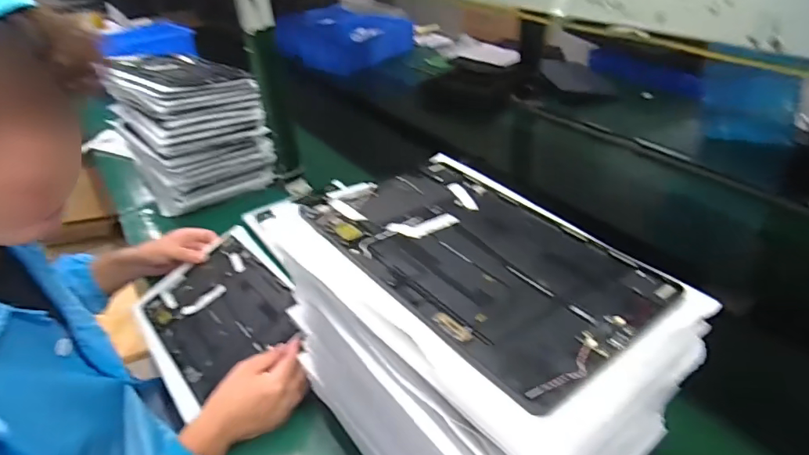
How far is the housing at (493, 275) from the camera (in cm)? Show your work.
Edge pixels: (311, 203), (553, 408)
Actual size ≈ 24.6 cm
Size in pixels = √((553 - 311)² + (408 - 203)²) = 317 px
Focal length ≈ 490 px
Depth = focal length × actual size / size in pixels = 490 × 24.6 / 317 = 38.0 cm
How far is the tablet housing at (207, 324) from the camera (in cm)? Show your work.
Edge pixels: (157, 370), (283, 272)
Actual size ≈ 22.2 cm
Size in pixels = √((283 - 157)² + (370 - 272)²) = 160 px
Depth = focal length × actual size / size in pixels = 490 × 22.2 / 160 = 68.0 cm
